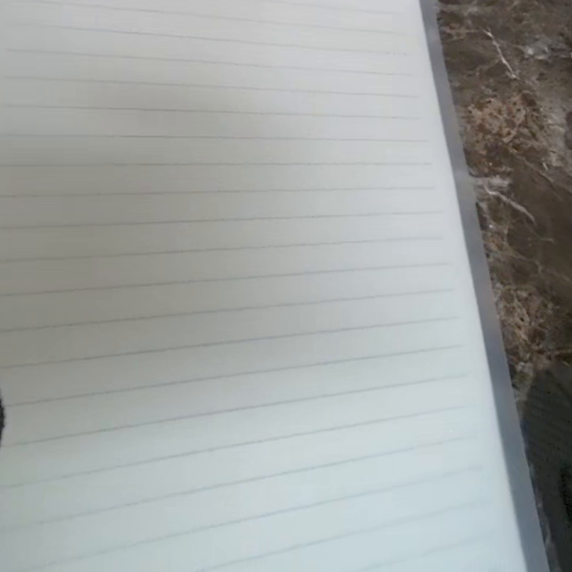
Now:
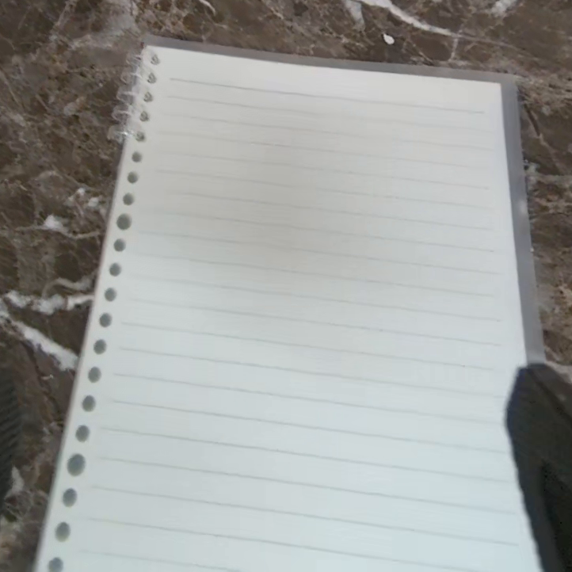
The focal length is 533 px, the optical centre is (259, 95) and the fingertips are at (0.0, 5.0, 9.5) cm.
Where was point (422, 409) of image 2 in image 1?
[368, 236]
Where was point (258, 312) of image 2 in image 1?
[179, 161]
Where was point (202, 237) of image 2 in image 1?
[95, 80]
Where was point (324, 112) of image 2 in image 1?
out of view
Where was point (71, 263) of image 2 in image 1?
out of view
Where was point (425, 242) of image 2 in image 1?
[350, 70]
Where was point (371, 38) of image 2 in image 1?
out of view
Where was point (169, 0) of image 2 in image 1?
out of view
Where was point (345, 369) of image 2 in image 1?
[286, 209]
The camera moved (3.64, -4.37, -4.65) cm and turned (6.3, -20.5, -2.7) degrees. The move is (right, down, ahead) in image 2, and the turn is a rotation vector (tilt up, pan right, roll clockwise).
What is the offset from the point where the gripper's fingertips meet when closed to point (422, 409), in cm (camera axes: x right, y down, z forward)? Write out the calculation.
In image 1: (368, 236)
Lens distortion: small
With the camera's turn undone = (368, 236) rotated by (-6.3, 20.5, 2.7) degrees = (592, 341)
Shift in x = 592 - 422 = 170 px
Pixels from centre = 592 - 259 = 333 px
Depth = (focal length · move right - pixels from centre · move ahead) / shift = (533 · 3.64 - 333 · (-4.65)) / 170 = (1940.12 - (-1548.45)) / 170 = 3488.57 / 170 = 20.5 cm
Right of the camera ≈ 6.3 cm
Down from the camera ≈ 11.3 cm
From the fingertips = (right, down, depth) - fingertips = (6.3, 11.3, 20.5) - (0.0, 5.0, 9.5) = (6.3, 6.3, 11.0) cm
Would the fingertips close on that exact spot? no
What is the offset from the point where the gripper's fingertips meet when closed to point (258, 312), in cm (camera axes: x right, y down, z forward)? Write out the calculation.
In image 1: (179, 161)
Lens distortion: small
With the camera's turn undone = (179, 161) rotated by (-6.3, 20.5, 2.7) degrees = (368, 224)
Shift in x = 368 - 258 = 110 px
Pixels from centre = 368 - 259 = 109 px
Depth = (focal length · move right - pixels from centre · move ahead) / shift = (533 · 3.64 - 109 · (-4.65)) / 110 = (1940.12 - (-506.85)) / 110 = 2446.97 / 110 = 22.2 cm
Right of the camera ≈ 0.0 cm
Down from the camera ≈ 8.5 cm
From the fingertips = (right, down, depth) - fingertips = (0.0, 8.5, 22.2) - (0.0, 5.0, 9.5) = (0.0, 3.5, 12.7) cm
Would the fingertips close on that exact spot? no
